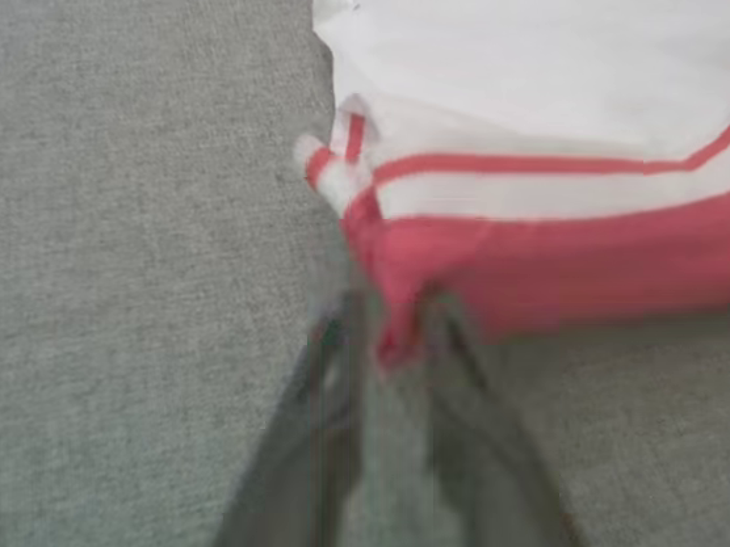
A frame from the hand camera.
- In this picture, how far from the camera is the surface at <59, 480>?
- 0.111 metres
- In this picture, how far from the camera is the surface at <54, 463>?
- 0.113 metres
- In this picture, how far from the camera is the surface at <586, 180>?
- 0.113 metres
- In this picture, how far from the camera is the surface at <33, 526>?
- 0.107 metres
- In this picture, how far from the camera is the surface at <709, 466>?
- 0.124 metres
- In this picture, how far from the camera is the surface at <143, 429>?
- 0.118 metres
